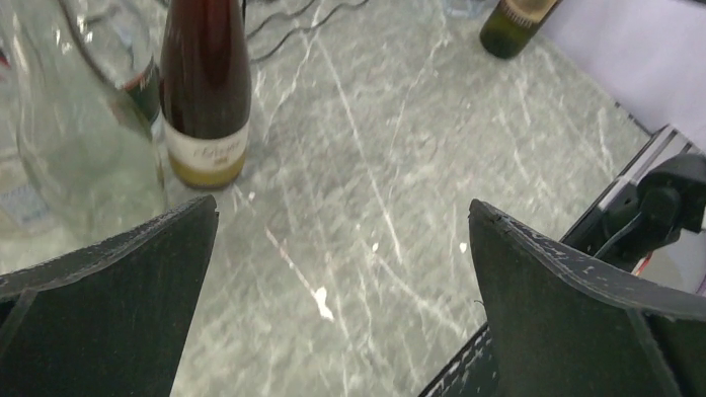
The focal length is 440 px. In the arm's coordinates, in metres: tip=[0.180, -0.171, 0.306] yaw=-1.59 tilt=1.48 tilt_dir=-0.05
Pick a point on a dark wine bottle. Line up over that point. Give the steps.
Dark wine bottle: at (204, 55)
Going straight down, the gripper lands at: (256, 355)
Gap right in the image ≈ -0.076 m
Gap up in the image ≈ 0.158 m
Image right, in the arm's axes = (cos(yaw), sin(yaw)) = (cos(-1.59), sin(-1.59)) = (-0.019, -1.000)
Image up, in the arm's axes = (-sin(yaw), cos(yaw)) = (1.000, -0.019)
Move = gap right * image right + gap up * image up = -0.076 * (-0.019, -1.000) + 0.158 * (1.000, -0.019) = (0.159, 0.073) m
Target = tip + move = (0.180, -0.171) + (0.159, 0.073) = (0.339, -0.098) m
Length of the move = sqrt(0.159^2 + 0.073^2) = 0.175 m
Lined up before the move (within 0.02 m)? 0.175 >= 0.02, so no
